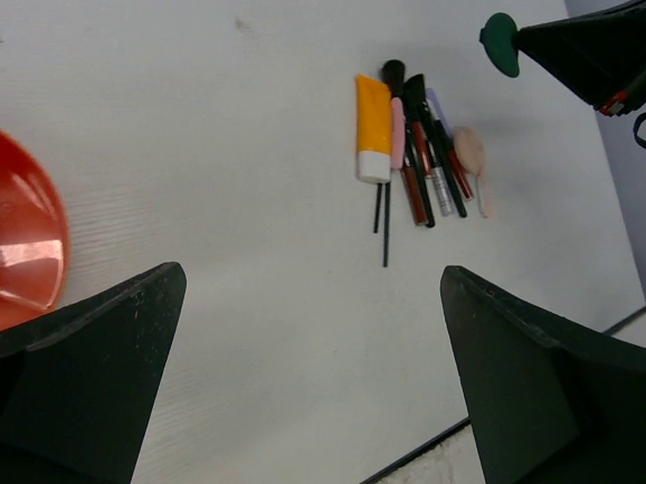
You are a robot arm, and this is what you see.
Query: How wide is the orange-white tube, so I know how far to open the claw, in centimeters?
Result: Best guess: 3.6 cm.
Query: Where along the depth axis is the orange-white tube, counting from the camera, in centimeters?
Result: Looks like 46.2 cm.
